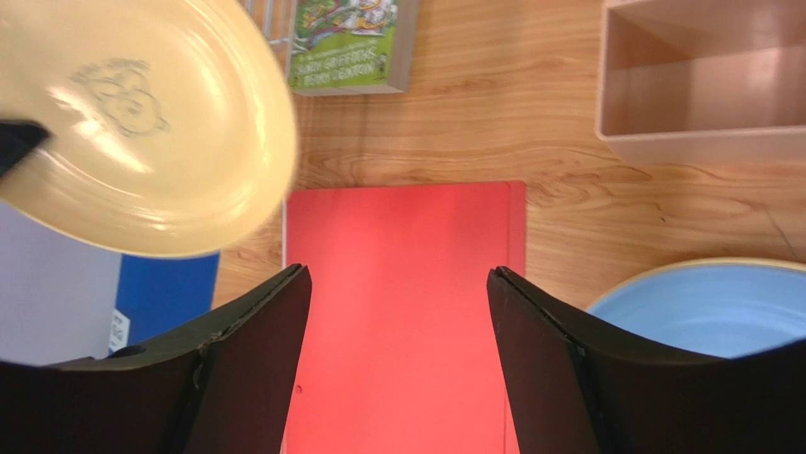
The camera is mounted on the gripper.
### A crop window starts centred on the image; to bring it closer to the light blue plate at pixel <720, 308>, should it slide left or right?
right

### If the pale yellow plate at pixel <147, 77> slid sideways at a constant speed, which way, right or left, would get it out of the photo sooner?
left

